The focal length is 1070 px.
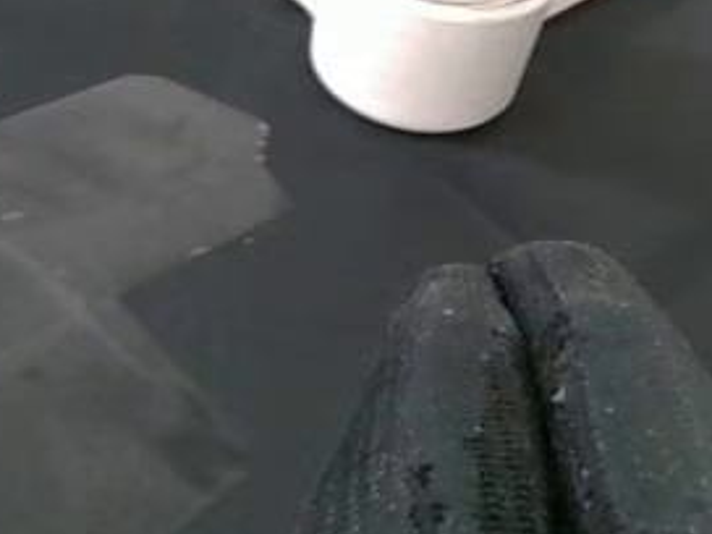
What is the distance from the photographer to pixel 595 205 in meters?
0.27

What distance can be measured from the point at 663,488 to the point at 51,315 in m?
0.18

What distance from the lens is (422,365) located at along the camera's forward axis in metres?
0.07

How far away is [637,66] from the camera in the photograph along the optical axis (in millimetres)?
306

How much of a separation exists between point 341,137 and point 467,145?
0.107ft

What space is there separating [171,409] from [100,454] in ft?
0.05

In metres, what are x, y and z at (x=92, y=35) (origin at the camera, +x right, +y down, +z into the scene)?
(-0.070, -0.062, 0.287)

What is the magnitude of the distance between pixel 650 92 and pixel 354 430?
247 millimetres

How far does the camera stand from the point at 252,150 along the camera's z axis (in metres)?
0.26

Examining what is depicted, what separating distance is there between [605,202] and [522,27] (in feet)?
0.17

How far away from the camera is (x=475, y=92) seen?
0.26 meters

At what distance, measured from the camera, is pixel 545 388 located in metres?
0.07

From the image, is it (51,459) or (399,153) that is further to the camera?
(399,153)

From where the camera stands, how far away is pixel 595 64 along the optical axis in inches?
11.98

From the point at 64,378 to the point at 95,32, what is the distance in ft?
0.36

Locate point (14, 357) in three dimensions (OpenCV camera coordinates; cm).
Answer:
(-6.8, 1.8, 22.1)

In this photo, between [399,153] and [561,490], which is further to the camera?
[399,153]

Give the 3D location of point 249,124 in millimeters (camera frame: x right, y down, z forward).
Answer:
(-26, -36, 271)

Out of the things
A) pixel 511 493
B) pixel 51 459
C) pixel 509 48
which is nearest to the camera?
pixel 511 493

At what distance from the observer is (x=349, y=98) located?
0.27 m

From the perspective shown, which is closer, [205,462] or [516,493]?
[516,493]

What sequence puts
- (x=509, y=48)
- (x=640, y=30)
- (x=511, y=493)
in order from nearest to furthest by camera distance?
(x=511, y=493) → (x=509, y=48) → (x=640, y=30)

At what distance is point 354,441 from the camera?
0.07 meters
